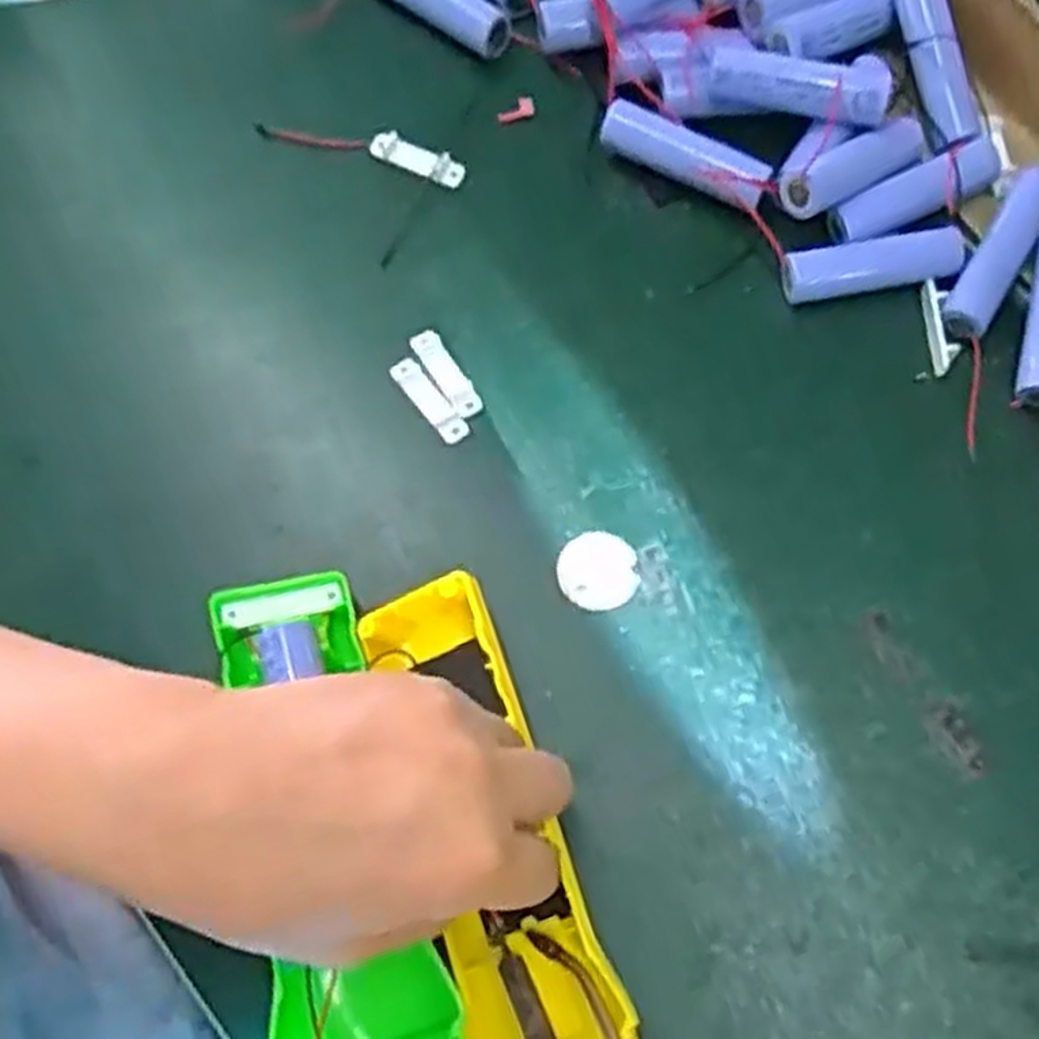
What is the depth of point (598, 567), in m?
0.356
